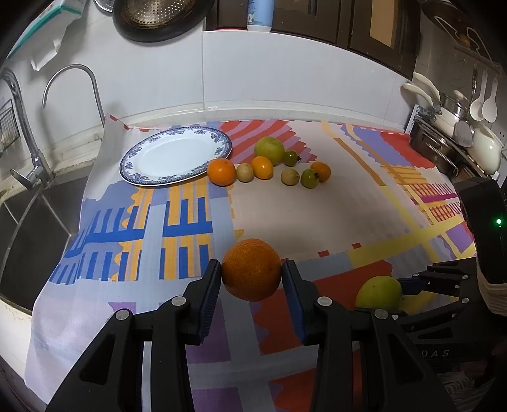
**Question:** What's the spatial distance between the blue-rimmed plate near [173, 155] and the round orange near [263, 166] (cm)? No need to be exact.
**Answer:** 18 cm

**Question:** Which of the blue-rimmed plate near [173, 155] or the round orange near [263, 166] is the shorter distance from the camera?
**Answer:** the round orange

**Question:** Looking at the picture, what's the actual width of the round orange near [263, 166] (cm)? No need to be exact.
**Answer:** 3 cm

